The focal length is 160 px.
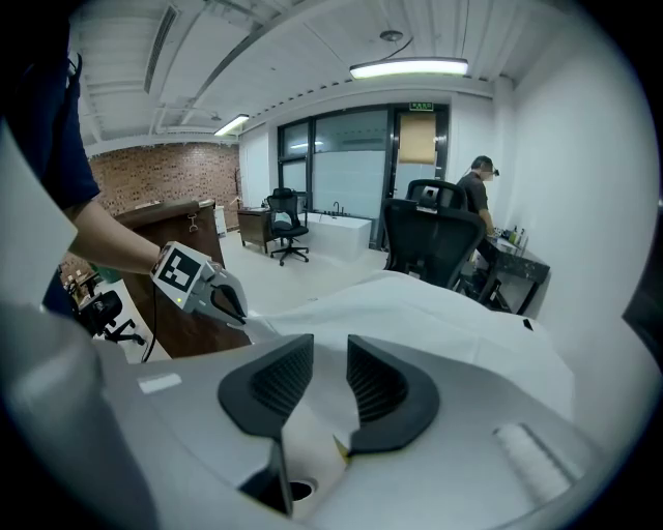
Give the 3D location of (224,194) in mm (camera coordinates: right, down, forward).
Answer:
(-2947, -1786, 3568)

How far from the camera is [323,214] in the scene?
3.257 meters

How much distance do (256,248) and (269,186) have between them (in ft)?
5.414

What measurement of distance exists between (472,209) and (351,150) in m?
2.331

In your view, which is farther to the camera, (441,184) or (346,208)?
(346,208)

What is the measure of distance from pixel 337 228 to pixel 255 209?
1549mm

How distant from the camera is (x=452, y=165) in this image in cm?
163.7

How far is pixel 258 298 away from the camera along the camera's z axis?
1.654m

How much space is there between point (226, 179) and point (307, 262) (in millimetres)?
3501

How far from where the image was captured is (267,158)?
3.134 meters

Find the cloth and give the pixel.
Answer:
(435,322)

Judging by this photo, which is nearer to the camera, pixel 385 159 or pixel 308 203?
pixel 385 159

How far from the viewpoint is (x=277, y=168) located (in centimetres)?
343.0

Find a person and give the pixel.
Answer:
[479,192]

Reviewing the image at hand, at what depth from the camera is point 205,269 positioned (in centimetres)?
21.5

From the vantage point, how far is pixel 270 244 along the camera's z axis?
9.508ft

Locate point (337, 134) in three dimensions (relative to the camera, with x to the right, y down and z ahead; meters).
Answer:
(0.083, -2.443, 2.557)

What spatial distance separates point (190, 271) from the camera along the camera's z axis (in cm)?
19.0

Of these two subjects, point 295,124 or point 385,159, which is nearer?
point 385,159
